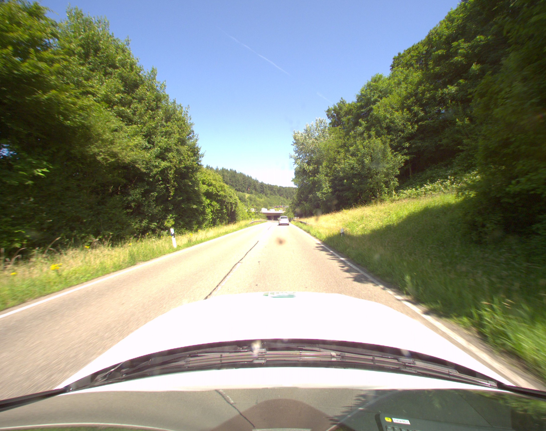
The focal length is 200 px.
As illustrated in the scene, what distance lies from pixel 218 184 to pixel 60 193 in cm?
1464

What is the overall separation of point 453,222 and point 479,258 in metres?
2.56

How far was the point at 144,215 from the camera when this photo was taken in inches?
444

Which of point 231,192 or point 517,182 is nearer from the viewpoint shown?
point 517,182

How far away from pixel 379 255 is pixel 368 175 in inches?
855

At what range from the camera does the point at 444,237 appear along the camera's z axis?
7.34 metres

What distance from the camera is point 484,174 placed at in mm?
6185

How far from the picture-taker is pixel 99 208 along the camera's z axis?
8.63 meters

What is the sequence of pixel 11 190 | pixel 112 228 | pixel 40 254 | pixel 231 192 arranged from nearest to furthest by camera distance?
pixel 11 190 < pixel 40 254 < pixel 112 228 < pixel 231 192

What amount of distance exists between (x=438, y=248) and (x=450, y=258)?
88 cm

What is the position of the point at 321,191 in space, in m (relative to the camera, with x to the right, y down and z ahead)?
(8.37, -4.23, 38.19)

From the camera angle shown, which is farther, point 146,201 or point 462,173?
point 146,201

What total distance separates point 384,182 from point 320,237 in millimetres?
19277

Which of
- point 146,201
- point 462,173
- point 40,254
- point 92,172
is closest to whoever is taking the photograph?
point 40,254

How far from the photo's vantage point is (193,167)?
14015 mm

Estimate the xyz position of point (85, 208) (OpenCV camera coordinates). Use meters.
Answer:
(-7.19, -0.22, 7.67)

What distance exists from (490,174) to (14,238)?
14197mm

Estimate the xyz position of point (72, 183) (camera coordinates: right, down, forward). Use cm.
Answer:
(-725, -109, 726)

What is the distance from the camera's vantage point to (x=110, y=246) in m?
8.74

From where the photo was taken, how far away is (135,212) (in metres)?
10.7

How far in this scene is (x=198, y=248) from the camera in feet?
33.2

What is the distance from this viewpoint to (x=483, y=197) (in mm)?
6295

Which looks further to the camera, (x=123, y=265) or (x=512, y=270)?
(x=123, y=265)
